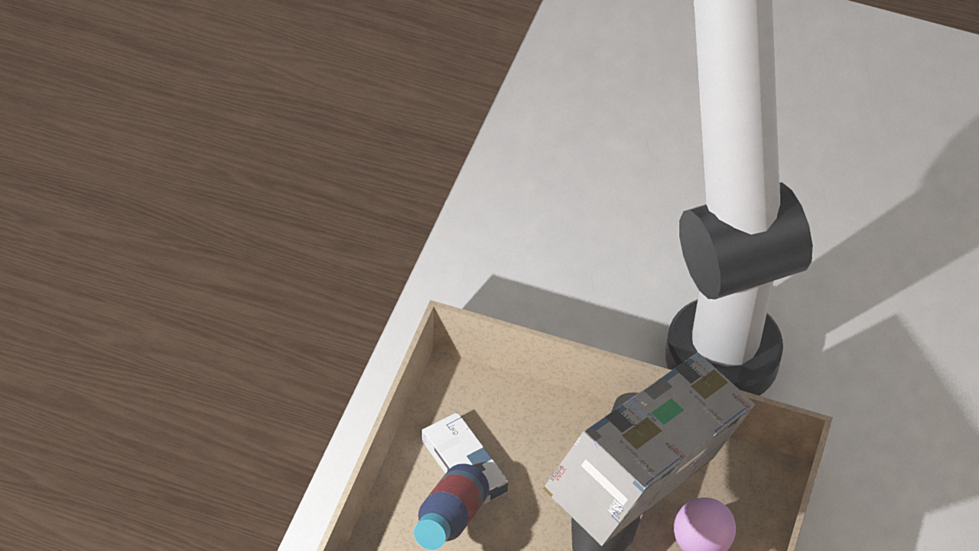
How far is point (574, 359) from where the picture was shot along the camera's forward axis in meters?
2.017

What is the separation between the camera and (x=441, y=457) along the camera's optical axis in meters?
1.984

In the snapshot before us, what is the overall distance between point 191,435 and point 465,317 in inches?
43.43

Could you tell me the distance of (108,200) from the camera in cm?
329.4

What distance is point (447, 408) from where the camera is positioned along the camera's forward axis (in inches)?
80.37

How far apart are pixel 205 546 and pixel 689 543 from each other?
116.8 cm

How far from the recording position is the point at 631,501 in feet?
5.821

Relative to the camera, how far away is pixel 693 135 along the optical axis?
2.269 m

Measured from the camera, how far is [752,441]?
2.022 metres

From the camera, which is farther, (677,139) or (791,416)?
(677,139)

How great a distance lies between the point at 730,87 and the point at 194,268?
5.108 ft

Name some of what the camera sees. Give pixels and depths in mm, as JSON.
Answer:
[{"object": "box", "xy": [647, 448], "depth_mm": 1801}]

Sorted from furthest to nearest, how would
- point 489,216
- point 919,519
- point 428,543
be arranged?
point 489,216 > point 919,519 > point 428,543

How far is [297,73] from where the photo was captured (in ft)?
11.384

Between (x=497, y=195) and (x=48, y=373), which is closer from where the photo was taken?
(x=497, y=195)

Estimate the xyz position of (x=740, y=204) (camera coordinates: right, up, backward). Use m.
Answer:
(0.225, 0.063, -1.880)

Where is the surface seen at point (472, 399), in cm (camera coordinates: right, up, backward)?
(-1.7, -12.1, -204.8)

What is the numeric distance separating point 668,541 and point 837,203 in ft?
1.509
